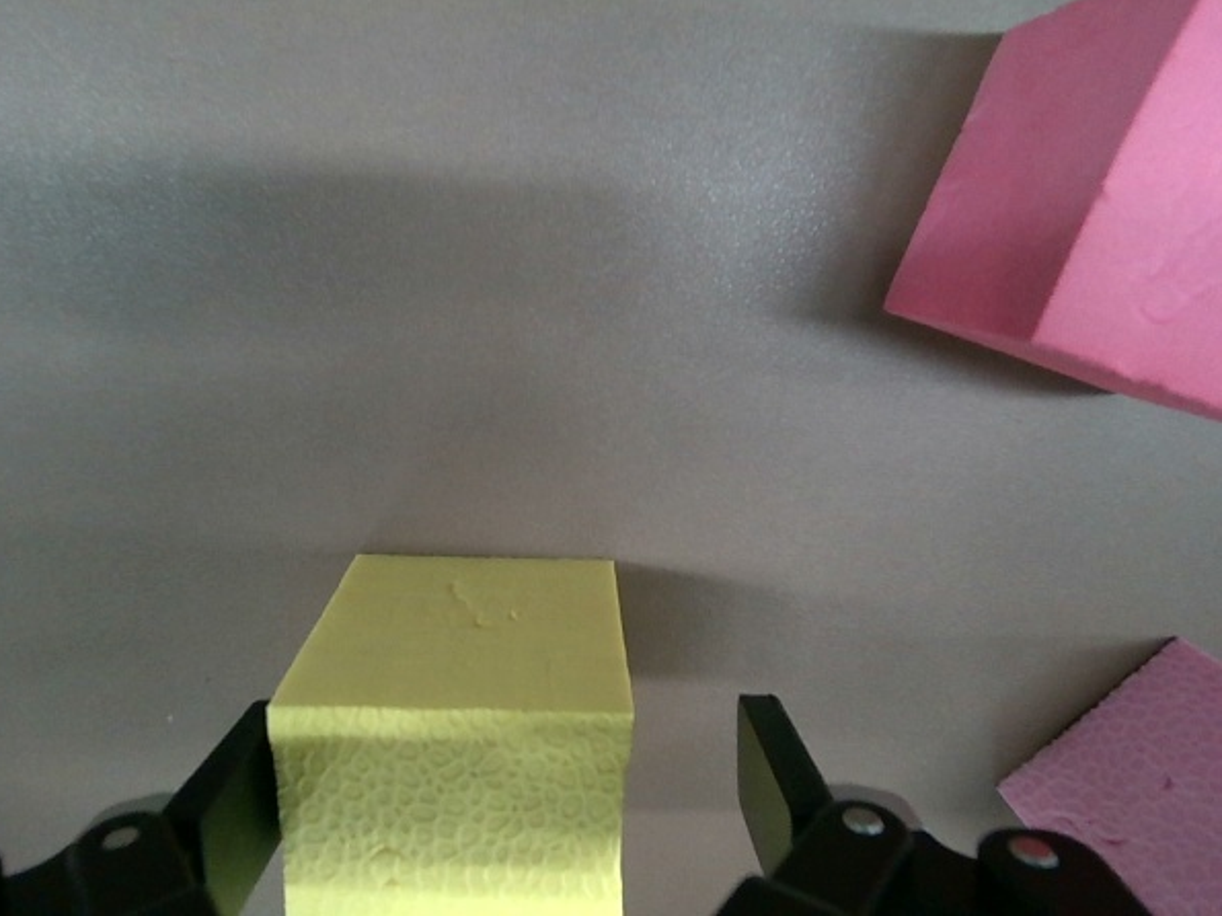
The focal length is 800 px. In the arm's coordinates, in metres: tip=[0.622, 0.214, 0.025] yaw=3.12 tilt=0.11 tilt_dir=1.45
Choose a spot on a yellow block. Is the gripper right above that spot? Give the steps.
Yellow block: at (459, 752)
Where the gripper would land: (517, 715)
Error right in the picture: about -0.005 m
Error up in the picture: about 0.018 m (as if seen from straight overhead; perspective puts the point's pixel below the landing spot)
Picture right, in the arm's axes = (cos(yaw), sin(yaw)) = (cos(3.12), sin(3.12)) = (-1.000, 0.022)
Picture up, in the arm's axes = (-sin(yaw), cos(yaw)) = (-0.022, -1.000)
Move = error right * picture right + error up * picture up = -0.005 * (-1.000, 0.022) + 0.018 * (-0.022, -1.000) = (0.005, -0.018) m
New position = tip + move = (0.622, 0.214) + (0.005, -0.018) = (0.627, 0.196) m
Distance to move = sqrt(0.005^2 + (-0.018)^2) = 0.019 m
Lined up (within 0.02 m)? 0.019 < 0.02, so yes
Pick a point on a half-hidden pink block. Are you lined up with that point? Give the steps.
Half-hidden pink block: at (1138, 773)
Where the gripper would land: (517, 715)
Error right in the picture: about 0.142 m
Error up in the picture: about -0.025 m
Picture right, in the arm's axes = (cos(yaw), sin(yaw)) = (cos(3.12), sin(3.12)) = (-1.000, 0.022)
Picture up, in the arm's axes = (-sin(yaw), cos(yaw)) = (-0.022, -1.000)
Move = error right * picture right + error up * picture up = 0.142 * (-1.000, 0.022) + (-0.025) * (-0.022, -1.000) = (-0.141, 0.028) m
New position = tip + move = (0.622, 0.214) + (-0.141, 0.028) = (0.481, 0.242) m
Distance to move = sqrt((-0.141)^2 + 0.028^2) = 0.144 m
Lined up (within 0.02 m)? 0.144 >= 0.02, so no
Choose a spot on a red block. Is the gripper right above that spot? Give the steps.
Red block: at (1079, 198)
Where the gripper would land: (517, 715)
Error right in the picture: about 0.089 m
Error up in the picture: about 0.101 m
Picture right, in the arm's axes = (cos(yaw), sin(yaw)) = (cos(3.12), sin(3.12)) = (-1.000, 0.022)
Picture up, in the arm's axes = (-sin(yaw), cos(yaw)) = (-0.022, -1.000)
Move = error right * picture right + error up * picture up = 0.089 * (-1.000, 0.022) + 0.101 * (-0.022, -1.000) = (-0.091, -0.099) m
New position = tip + move = (0.622, 0.214) + (-0.091, -0.099) = (0.531, 0.115) m
Distance to move = sqrt((-0.091)^2 + (-0.099)^2) = 0.134 m
Lined up (within 0.02 m)? 0.134 >= 0.02, so no
